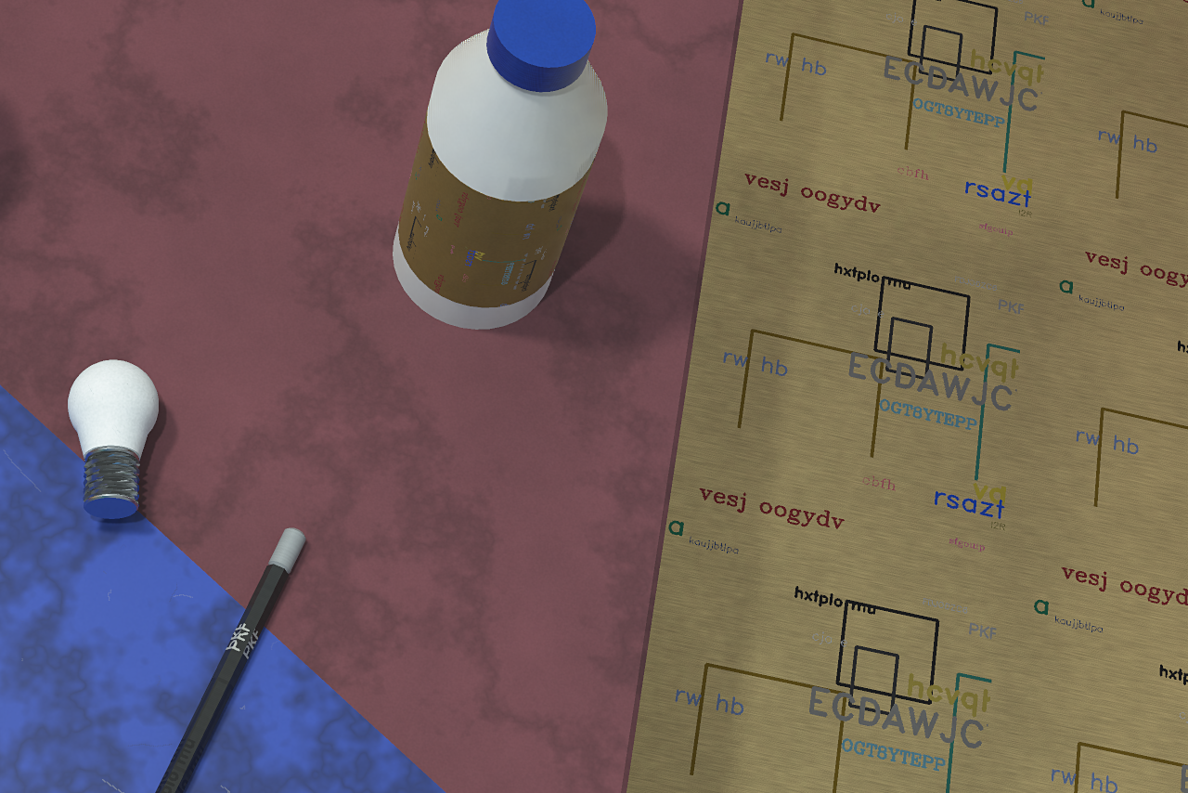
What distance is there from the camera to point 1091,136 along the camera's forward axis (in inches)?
77.38

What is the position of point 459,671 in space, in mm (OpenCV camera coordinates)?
(-41, 84, 892)

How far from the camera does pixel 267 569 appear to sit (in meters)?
0.890

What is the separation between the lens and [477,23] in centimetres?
100.2

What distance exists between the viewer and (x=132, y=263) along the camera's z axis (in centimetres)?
93.5

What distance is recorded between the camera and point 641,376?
0.951 m

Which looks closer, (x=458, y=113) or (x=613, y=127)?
(x=458, y=113)

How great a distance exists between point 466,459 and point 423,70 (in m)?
0.146

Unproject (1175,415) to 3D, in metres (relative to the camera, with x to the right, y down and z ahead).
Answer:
(0.375, 0.012, 1.877)

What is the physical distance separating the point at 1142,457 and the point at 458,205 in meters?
1.052

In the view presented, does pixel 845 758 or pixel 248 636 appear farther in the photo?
pixel 845 758

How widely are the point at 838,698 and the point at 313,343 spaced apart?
34.04 inches

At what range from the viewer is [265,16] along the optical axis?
98.7 cm

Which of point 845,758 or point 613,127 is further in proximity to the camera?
point 845,758

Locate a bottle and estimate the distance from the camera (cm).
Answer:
(501, 164), 86.1 cm

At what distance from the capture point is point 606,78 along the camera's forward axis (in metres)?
1.002

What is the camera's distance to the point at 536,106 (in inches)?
33.45

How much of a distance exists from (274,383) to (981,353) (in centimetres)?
100.9
